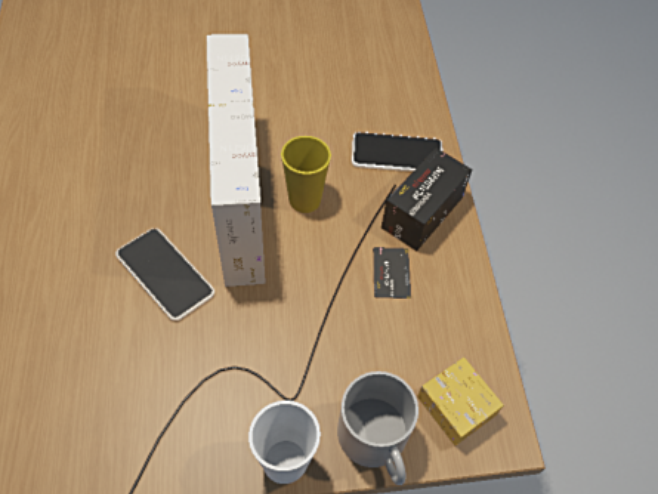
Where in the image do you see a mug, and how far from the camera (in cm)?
(377, 422), 86.0 cm

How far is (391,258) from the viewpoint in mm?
999

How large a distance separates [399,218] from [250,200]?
26.0 cm

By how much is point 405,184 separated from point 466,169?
10.0 cm

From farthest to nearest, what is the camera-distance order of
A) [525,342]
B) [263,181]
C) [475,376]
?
[525,342]
[263,181]
[475,376]

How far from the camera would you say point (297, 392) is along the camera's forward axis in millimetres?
877

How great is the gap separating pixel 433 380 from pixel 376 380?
82mm

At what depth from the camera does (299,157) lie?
1.006m

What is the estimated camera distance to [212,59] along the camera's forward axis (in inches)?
36.56

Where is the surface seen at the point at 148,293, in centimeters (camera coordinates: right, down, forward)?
(-24.7, 6.4, 94.6)

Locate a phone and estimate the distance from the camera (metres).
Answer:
(391, 151), 1.102 metres

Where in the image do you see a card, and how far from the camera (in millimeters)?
(391, 272), 985 millimeters

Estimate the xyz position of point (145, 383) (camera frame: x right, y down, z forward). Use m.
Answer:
(-0.233, 0.175, 0.880)

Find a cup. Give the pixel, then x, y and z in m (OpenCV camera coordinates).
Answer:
[284,440], at (-0.054, 0.239, 0.840)

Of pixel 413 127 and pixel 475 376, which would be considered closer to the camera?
pixel 475 376

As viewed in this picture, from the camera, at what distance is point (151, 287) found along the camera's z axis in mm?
946

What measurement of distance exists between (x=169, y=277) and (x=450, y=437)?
43.8 centimetres

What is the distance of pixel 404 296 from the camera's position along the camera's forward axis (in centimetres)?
96.5

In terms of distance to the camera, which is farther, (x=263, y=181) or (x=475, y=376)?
(x=263, y=181)

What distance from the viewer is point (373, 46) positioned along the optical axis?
125.0 centimetres

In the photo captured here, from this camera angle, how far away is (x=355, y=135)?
111.7 cm
